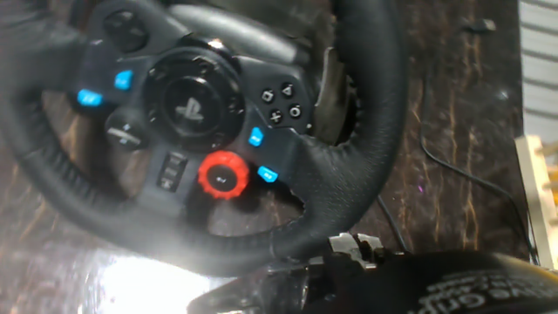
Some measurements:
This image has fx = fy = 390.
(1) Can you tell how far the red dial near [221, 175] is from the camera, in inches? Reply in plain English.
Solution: Relative to the camera, the red dial near [221, 175] sits at a depth of 10.9 in.
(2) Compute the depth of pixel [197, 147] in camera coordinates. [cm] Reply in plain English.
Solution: The range from the camera to pixel [197, 147] is 27.8 cm.
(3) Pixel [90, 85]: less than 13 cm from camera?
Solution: No.
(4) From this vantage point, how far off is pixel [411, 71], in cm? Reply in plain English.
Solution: Pixel [411, 71] appears at a camera distance of 49.4 cm.
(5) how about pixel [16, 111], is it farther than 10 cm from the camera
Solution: Yes.
